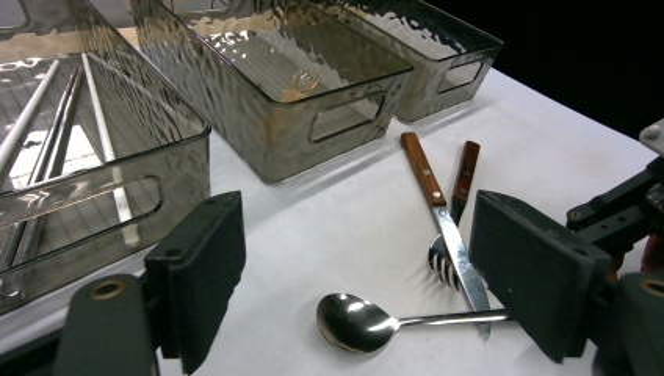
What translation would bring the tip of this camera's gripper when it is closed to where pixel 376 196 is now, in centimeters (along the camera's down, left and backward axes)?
(0.0, -2.8, -17.6)

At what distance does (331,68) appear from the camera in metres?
0.38

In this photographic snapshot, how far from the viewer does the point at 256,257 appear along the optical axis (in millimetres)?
225

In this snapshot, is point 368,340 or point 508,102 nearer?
point 368,340

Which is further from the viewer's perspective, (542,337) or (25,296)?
(25,296)

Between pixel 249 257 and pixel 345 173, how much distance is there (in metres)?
0.12

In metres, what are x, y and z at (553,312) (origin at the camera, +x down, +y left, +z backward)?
(0.026, -0.047, -0.071)

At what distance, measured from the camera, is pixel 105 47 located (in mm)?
275

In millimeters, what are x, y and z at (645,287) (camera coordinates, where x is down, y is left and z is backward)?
(18, -56, -60)

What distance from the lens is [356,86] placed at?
0.26m

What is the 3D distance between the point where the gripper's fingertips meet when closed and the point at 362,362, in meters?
0.12

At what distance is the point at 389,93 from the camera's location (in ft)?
0.98

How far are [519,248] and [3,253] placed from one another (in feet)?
0.82

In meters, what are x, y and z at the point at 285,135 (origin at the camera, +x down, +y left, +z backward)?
(-0.037, 0.033, -0.241)

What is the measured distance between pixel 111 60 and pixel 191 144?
165 mm

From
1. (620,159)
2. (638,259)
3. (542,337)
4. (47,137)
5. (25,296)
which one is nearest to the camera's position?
(542,337)

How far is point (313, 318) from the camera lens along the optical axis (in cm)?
20.4

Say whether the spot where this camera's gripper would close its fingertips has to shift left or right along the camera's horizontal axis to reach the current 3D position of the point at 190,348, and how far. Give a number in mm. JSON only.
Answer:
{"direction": "left", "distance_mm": 39}

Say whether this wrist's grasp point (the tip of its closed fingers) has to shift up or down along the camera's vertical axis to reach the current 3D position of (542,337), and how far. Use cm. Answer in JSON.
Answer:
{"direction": "down", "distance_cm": 2.6}

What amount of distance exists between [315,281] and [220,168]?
0.12m

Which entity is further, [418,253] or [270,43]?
[270,43]

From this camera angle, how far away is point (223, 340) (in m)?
0.18

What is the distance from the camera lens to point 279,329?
195 millimetres

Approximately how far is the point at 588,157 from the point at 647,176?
0.24 m

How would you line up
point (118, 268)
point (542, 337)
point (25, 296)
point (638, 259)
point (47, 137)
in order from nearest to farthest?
point (542, 337)
point (25, 296)
point (118, 268)
point (47, 137)
point (638, 259)

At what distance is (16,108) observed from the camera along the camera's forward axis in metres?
0.27

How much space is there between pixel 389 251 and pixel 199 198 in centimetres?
13.7
